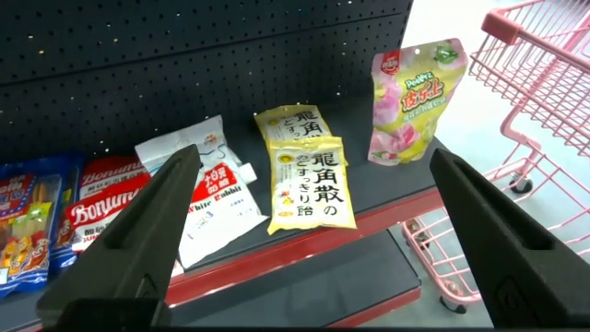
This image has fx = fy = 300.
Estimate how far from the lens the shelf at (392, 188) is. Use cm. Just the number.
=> 51.7
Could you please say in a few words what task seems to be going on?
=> Handling packaged snacks in a store
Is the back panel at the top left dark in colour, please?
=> Yes, it is dark.
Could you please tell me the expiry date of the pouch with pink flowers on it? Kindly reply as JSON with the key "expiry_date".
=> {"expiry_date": "cannot tell from the photo"}
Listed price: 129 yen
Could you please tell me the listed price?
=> The listed price is 129 yen.
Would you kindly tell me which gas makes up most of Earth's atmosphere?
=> Nitrogen makes up most of Earth's atmosphere.
